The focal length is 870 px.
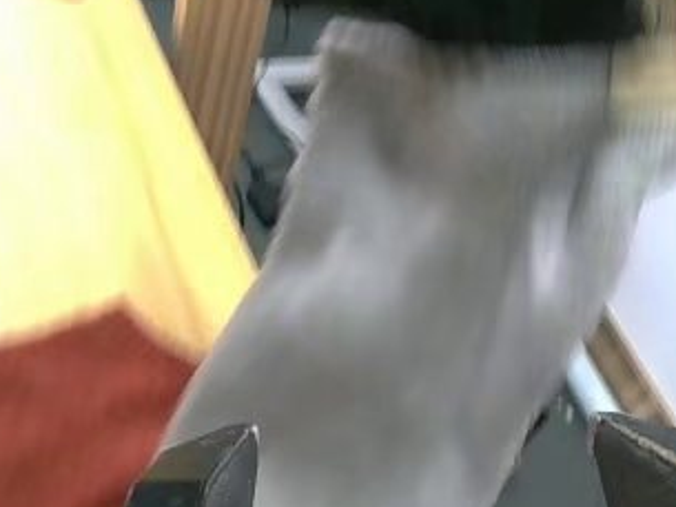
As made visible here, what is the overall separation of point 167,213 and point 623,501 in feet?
1.046

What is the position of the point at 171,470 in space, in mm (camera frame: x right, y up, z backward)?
(-15, -20, -79)

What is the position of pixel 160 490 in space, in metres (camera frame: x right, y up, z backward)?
(-0.015, -0.021, -0.074)

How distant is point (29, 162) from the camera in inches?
15.48

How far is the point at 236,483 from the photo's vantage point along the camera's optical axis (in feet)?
0.282

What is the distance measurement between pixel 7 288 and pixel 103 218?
5.9 cm

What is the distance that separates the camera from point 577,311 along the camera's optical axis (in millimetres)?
165

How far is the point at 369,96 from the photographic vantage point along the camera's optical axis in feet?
0.520

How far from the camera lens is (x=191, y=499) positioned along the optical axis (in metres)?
0.073

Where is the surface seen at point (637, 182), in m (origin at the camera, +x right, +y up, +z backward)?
(0.053, 0.012, -0.154)

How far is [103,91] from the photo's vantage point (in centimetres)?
44.7

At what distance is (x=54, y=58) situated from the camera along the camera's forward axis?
460mm

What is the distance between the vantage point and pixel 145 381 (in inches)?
11.85

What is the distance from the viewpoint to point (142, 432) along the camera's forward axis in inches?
11.13
